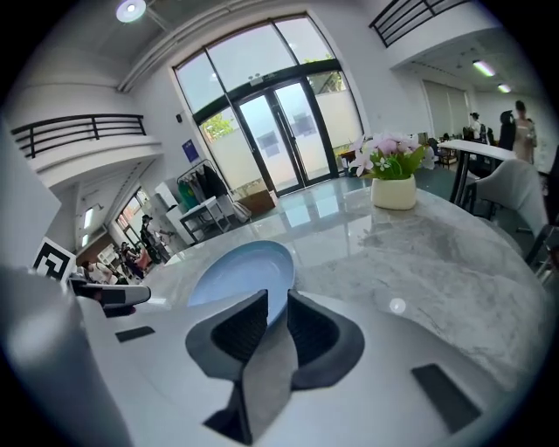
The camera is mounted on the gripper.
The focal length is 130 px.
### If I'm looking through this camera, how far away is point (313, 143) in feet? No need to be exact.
8

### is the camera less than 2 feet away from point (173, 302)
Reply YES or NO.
YES

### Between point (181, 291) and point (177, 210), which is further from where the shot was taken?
point (177, 210)

